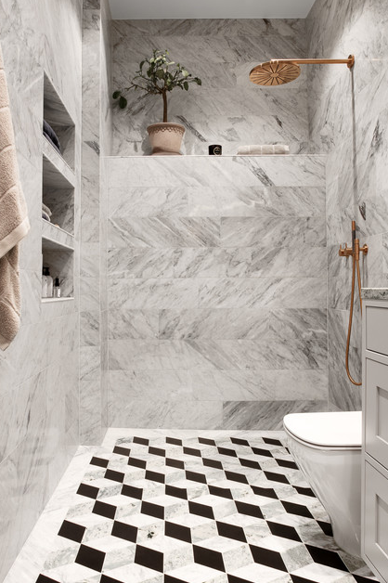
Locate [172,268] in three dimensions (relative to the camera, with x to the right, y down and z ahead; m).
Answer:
(-0.15, -0.15, 3.01)

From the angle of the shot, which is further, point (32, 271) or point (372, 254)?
point (372, 254)

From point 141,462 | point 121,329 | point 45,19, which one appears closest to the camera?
point 45,19

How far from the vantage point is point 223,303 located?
3041 millimetres

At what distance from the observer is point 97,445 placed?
8.72 ft

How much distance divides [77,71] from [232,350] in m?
1.94

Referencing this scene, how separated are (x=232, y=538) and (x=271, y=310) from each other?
1.60 m

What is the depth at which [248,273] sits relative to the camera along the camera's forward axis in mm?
3044

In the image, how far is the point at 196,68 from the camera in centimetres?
340

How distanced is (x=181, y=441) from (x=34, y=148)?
1.90 m

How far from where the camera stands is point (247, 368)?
10.0 ft

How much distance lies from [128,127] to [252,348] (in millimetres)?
1893

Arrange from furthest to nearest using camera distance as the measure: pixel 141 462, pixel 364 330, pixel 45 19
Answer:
pixel 141 462
pixel 45 19
pixel 364 330

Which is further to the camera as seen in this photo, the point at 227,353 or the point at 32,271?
the point at 227,353

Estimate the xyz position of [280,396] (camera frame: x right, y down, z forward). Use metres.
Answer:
(0.57, 0.70, 3.06)

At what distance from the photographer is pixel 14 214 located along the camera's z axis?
40.8 inches

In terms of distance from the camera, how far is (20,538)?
5.12 ft

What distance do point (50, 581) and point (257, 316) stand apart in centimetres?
199

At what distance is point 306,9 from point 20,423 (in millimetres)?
3389

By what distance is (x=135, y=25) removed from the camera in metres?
3.38

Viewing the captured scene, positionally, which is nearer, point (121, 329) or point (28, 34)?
point (28, 34)

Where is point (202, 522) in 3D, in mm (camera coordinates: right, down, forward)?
(32, 914, 1820)

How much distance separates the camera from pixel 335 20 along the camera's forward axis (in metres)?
2.87
